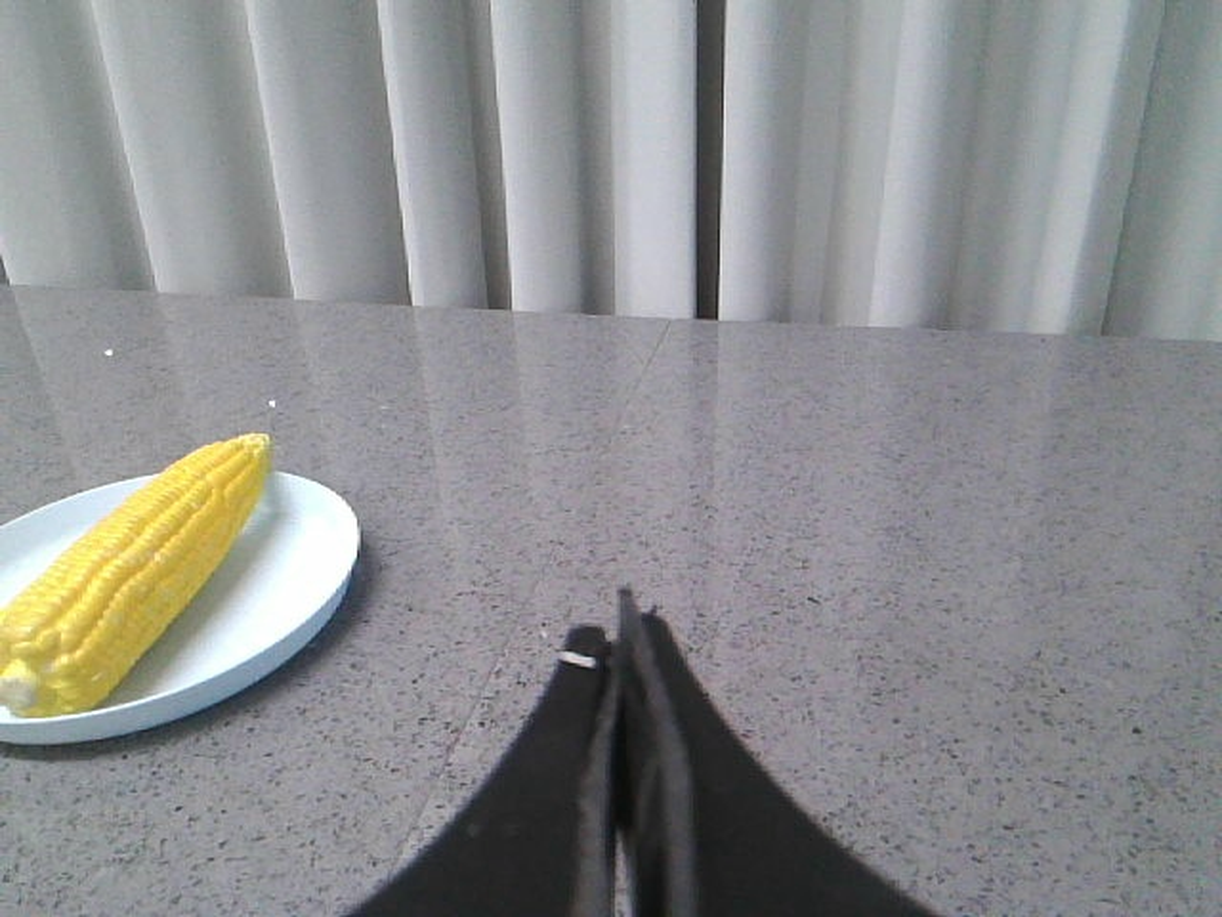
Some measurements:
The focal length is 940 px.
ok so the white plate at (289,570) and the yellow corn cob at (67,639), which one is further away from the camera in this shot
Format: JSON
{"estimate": "white plate"}

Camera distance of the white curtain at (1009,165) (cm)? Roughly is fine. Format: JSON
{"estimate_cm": 67}

